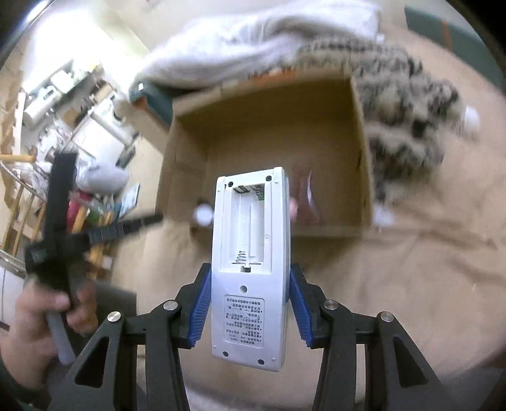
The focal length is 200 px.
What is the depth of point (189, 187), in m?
0.33
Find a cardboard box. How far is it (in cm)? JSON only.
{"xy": [304, 119], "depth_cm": 27.3}
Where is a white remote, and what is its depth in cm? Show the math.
Location: (250, 264)
Endpoints: (211, 266), (289, 269)
Span in the image = √((289 - 211)² + (269 - 266)²) = 78 px
True span ≈ 4.5 cm
Distance = focal length · true span / span in the image = 200 · 4.5 / 78 = 11.5 cm
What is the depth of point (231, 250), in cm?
11.3
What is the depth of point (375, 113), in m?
0.23
